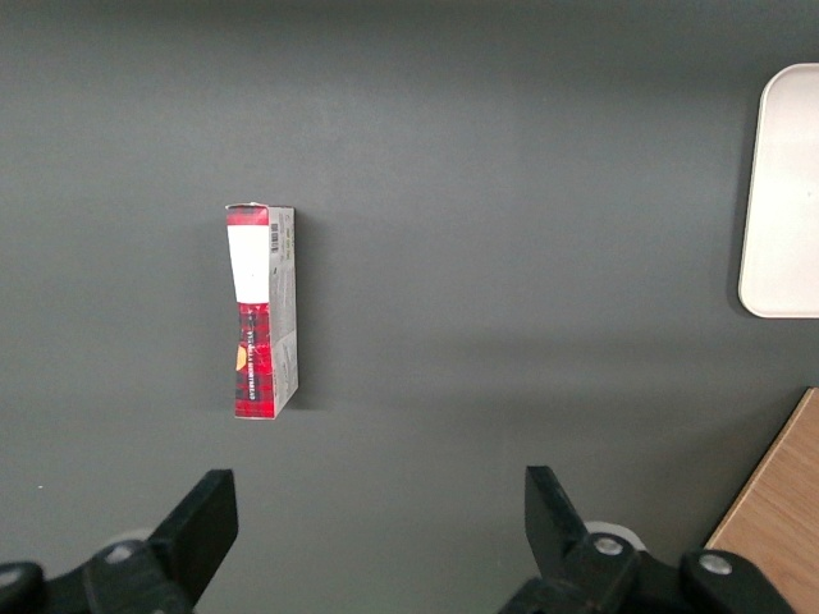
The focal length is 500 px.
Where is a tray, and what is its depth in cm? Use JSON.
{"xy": [783, 192], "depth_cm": 52.3}
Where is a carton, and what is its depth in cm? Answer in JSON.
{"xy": [262, 311], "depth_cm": 45.1}
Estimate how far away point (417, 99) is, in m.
0.51
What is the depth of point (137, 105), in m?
0.50
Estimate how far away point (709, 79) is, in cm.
50.3
